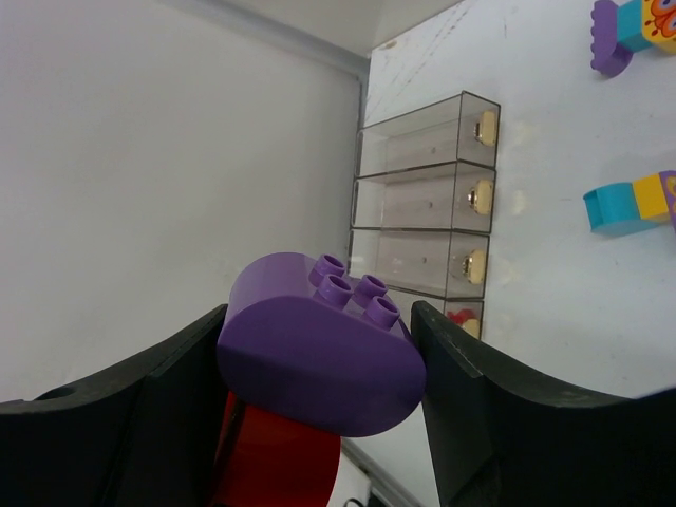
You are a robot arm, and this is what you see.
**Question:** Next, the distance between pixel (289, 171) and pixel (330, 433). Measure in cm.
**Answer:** Just about 71.1 centimeters.

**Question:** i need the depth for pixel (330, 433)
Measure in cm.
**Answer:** I'd estimate 12.4 centimeters.

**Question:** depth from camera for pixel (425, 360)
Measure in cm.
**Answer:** About 12.2 centimeters from the camera.

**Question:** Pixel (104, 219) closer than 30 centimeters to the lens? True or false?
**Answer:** false

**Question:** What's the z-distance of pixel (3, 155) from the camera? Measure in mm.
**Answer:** It's roughly 564 millimeters from the lens.

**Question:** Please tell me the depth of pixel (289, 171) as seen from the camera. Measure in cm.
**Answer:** The depth is 79.6 centimeters.

